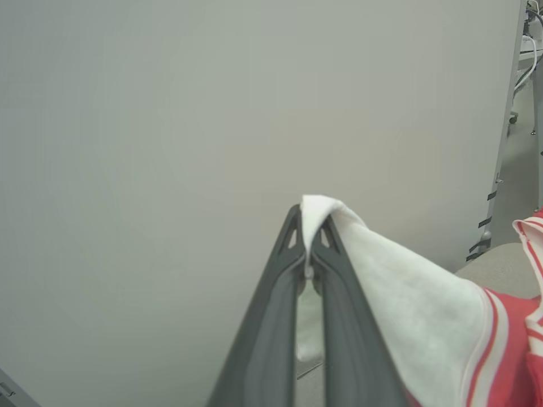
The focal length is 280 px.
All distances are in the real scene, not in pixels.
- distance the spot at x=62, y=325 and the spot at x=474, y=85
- That's roughly 36.1 inches.
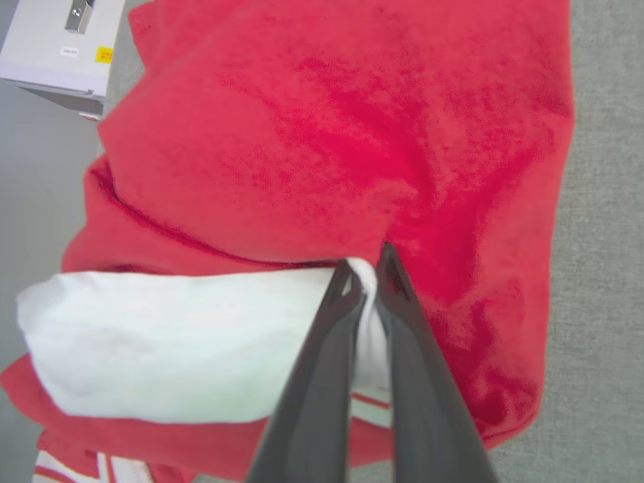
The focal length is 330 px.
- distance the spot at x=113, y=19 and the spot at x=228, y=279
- That's roughly 19.7 inches.
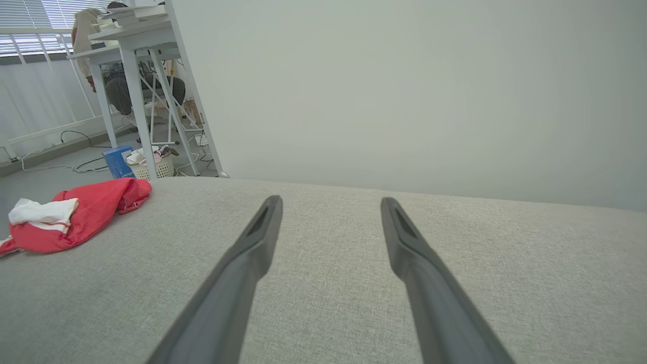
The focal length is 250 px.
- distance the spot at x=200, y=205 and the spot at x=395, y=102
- That's roughly 18.1 inches.
